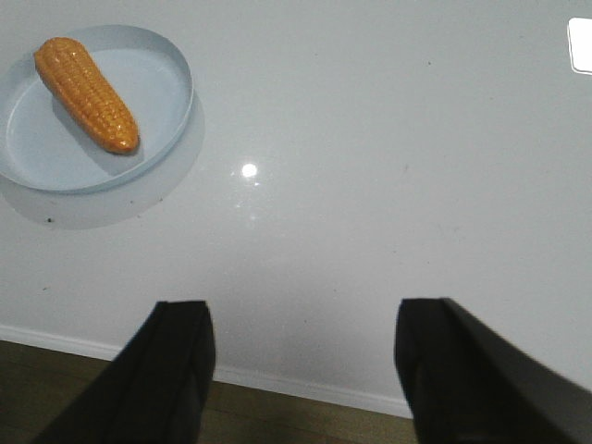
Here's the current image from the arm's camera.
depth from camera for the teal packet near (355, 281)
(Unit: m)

not in the image

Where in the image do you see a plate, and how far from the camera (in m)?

(157, 103), 0.416 m

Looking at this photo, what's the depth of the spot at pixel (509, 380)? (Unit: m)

0.077 m

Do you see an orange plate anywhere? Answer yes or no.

no

